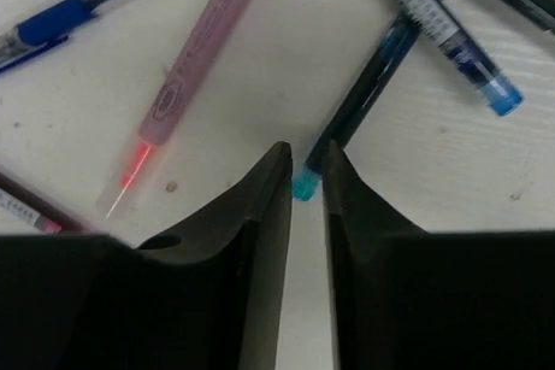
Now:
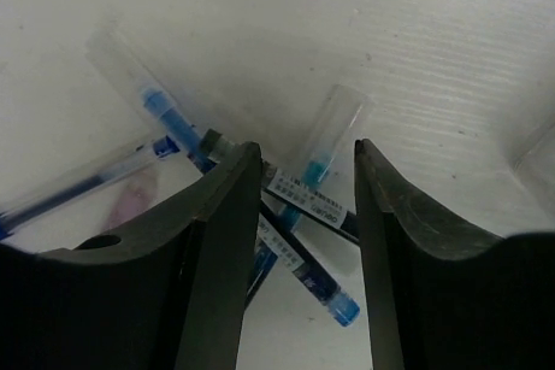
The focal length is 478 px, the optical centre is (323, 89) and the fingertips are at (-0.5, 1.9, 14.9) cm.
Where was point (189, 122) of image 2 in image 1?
out of view
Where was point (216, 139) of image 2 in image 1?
out of view
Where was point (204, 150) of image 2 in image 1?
out of view
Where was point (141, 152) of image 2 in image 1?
out of view
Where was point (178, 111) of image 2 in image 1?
out of view
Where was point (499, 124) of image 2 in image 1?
out of view
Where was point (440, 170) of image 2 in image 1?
out of view
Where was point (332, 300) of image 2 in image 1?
[488, 84]
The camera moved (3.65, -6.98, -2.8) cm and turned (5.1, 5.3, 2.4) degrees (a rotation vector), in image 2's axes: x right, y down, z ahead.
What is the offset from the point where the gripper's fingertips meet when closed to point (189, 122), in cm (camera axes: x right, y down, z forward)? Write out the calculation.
Match in image 1: out of view, so can't triangulate
Depth ≈ 18.3 cm
Right of the camera = (x - centre x) * depth / focal length = (189 - 323) * 18.3 / 478 = -5.1 cm
Down from the camera = (y - centre y) * depth / focal length = (122 - 89) * 18.3 / 478 = 1.3 cm
Offset = (right, down, depth) - fingertips = (-5.1, 1.3, 18.3) - (-0.5, 1.9, 14.9) = (-4.6, -0.6, 3.4) cm
Between the fingers? no
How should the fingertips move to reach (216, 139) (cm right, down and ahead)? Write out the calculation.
Match in image 1: out of view, so can't triangulate
Depth ≈ 17.0 cm
Right of the camera = (x - centre x) * depth / focal length = (216 - 323) * 17.0 / 478 = -3.8 cm
Down from the camera = (y - centre y) * depth / focal length = (139 - 89) * 17.0 / 478 = 1.8 cm
Offset = (right, down, depth) - fingertips = (-3.8, 1.8, 17.0) - (-0.5, 1.9, 14.9) = (-3.3, -0.1, 2.1) cm
Between the fingers? maybe
